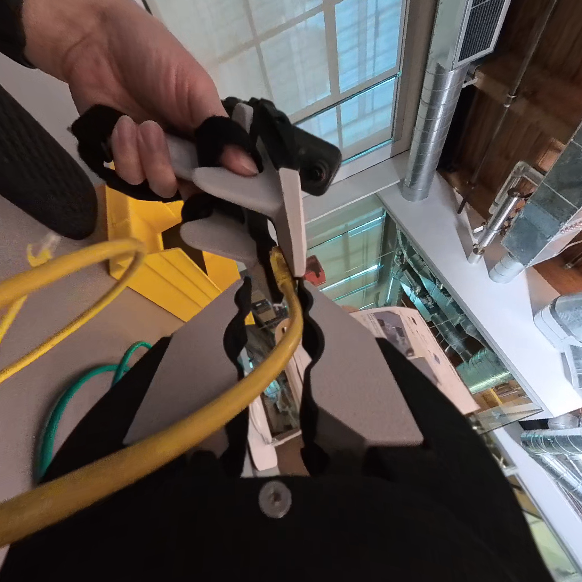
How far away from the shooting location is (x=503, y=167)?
3.159 metres

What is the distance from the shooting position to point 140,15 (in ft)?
0.530

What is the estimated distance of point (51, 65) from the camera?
166mm

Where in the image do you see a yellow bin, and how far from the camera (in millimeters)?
[165,259], 345 millimeters

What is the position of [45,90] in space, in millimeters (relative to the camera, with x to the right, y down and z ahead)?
(-343, -276, 388)

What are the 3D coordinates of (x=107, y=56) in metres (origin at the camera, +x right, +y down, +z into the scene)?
(-0.106, -0.134, 0.163)

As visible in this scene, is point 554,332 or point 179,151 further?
point 554,332

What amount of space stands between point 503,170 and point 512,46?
105.9 centimetres

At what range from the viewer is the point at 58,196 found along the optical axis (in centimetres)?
29.2

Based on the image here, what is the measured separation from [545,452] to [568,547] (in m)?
1.140

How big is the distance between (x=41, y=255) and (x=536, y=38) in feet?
9.647

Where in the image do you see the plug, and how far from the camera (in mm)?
(279, 265), 152 mm

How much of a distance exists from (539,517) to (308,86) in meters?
6.239

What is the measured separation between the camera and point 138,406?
69 mm

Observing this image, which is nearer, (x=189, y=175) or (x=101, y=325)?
(x=189, y=175)

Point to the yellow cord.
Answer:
(270, 360)

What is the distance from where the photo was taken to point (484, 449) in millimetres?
62

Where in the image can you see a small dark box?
(263, 310)

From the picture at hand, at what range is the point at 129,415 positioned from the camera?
66 millimetres

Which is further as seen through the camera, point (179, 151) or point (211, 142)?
point (179, 151)

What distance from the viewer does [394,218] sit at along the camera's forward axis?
358.4 cm
